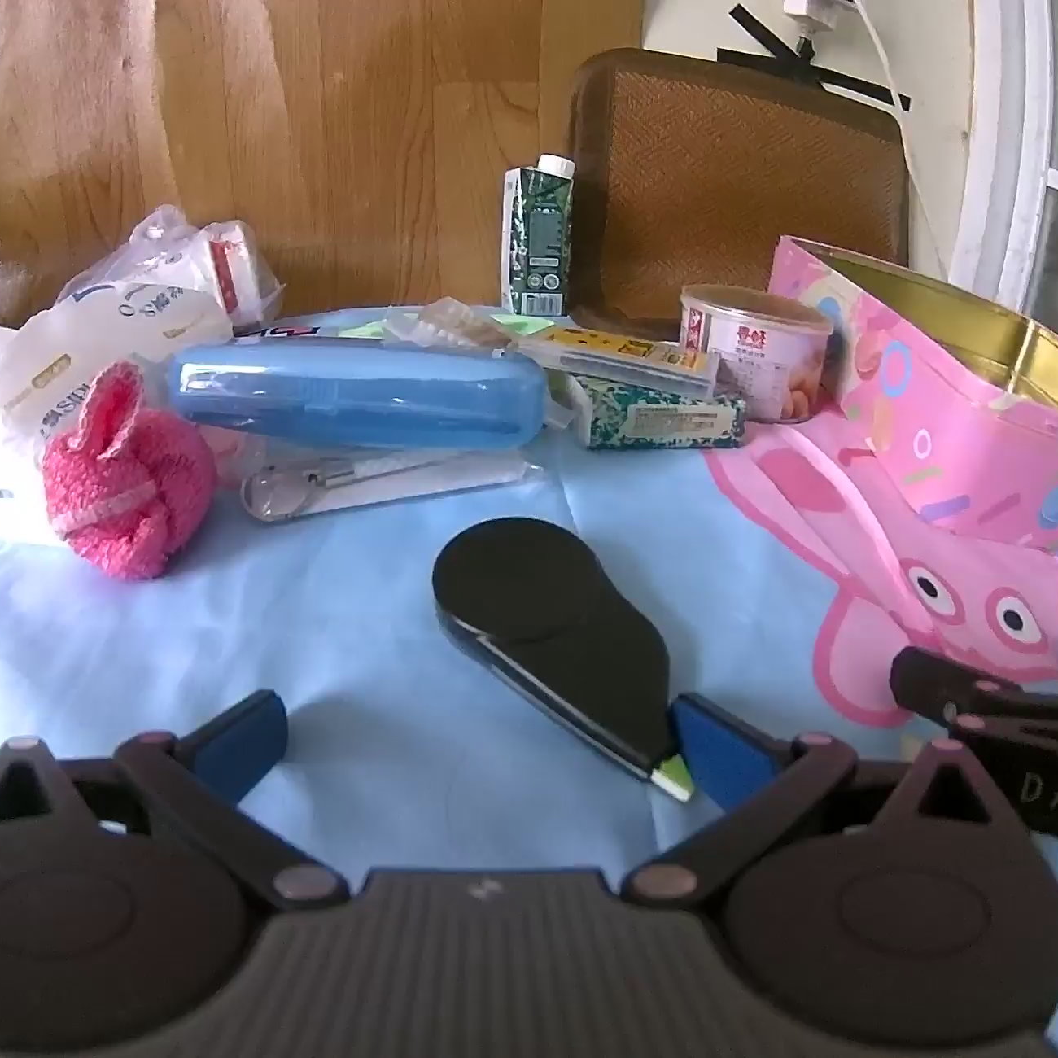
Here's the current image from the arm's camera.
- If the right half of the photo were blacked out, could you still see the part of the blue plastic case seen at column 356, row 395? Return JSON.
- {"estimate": "yes"}
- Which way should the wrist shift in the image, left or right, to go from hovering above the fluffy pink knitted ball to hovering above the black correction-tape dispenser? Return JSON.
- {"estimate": "right"}
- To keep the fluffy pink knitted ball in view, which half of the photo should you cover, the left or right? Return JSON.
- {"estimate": "right"}
